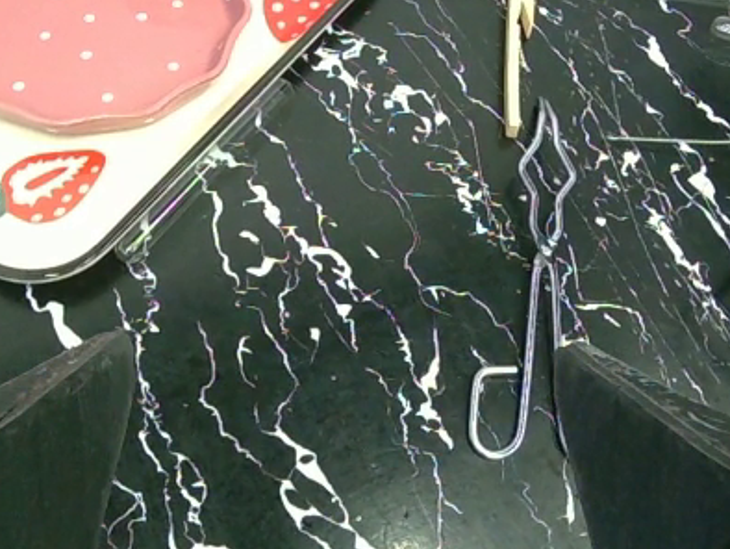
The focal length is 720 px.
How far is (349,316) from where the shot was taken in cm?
39.1

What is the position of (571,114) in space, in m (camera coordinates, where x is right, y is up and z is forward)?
(0.136, 0.105, 0.474)

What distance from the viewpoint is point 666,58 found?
0.507 m

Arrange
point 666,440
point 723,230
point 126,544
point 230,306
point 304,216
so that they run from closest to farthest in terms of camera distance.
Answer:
point 666,440, point 126,544, point 230,306, point 304,216, point 723,230

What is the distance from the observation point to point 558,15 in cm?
51.3

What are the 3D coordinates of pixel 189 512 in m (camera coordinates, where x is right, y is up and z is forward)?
(-0.082, -0.111, 0.337)

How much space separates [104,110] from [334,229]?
0.151m

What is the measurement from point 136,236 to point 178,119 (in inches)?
3.10

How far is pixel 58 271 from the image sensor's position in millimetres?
363

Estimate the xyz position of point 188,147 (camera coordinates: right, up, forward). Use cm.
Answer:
(-10.3, 7.4, 41.7)

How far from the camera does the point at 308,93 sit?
0.455 metres

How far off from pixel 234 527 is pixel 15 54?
0.301 metres

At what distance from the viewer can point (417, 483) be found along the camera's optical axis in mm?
356

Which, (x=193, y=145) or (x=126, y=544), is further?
(x=193, y=145)

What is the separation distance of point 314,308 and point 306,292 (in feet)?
0.035

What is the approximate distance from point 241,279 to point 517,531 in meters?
0.191

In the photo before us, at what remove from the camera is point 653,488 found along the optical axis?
10.4 cm

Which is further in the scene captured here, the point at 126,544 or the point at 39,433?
the point at 126,544

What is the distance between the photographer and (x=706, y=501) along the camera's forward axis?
0.292 ft

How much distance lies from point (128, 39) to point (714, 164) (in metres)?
0.380

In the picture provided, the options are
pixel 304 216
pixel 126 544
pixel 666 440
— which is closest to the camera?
pixel 666 440

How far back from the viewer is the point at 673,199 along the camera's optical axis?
45.3 centimetres

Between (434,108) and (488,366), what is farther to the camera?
(434,108)
